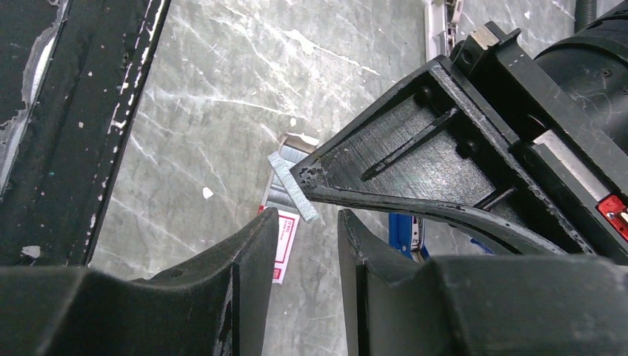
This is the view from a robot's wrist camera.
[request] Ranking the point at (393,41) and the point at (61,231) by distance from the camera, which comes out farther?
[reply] The point at (393,41) is the farther one.
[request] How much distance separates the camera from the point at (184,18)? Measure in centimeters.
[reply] Roughly 28.2 centimetres.
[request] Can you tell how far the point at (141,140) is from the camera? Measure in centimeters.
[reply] Around 26.9 centimetres.
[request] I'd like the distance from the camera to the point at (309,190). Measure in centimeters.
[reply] 14.7 centimetres, roughly.
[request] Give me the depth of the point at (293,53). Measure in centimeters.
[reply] I'd estimate 32.2 centimetres.
